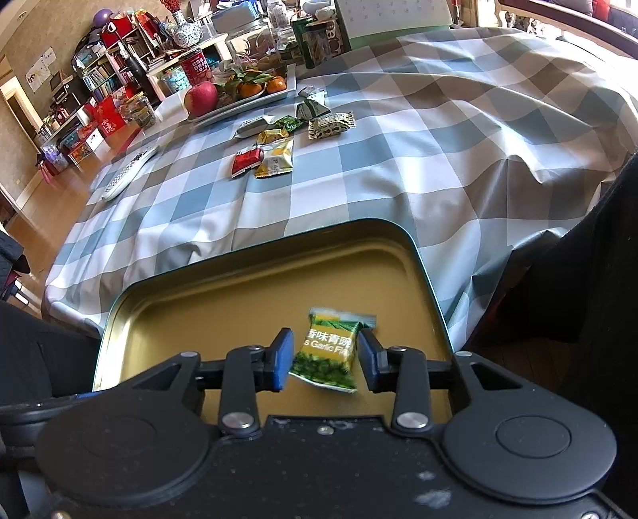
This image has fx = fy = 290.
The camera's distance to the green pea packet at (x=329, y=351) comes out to 18.8 cm.
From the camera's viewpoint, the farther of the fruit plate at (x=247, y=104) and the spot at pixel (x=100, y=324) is the fruit plate at (x=247, y=104).
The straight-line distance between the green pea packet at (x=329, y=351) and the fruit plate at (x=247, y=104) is 52.5 cm.
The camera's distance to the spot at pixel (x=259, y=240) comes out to 29.4 cm.
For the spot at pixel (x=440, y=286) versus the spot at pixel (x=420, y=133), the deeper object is the spot at pixel (x=420, y=133).
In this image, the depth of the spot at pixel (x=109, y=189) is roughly 48.0 cm.
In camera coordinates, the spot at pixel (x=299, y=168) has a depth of 36.8 cm.
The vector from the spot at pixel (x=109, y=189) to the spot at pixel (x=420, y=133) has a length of 58.7 cm.
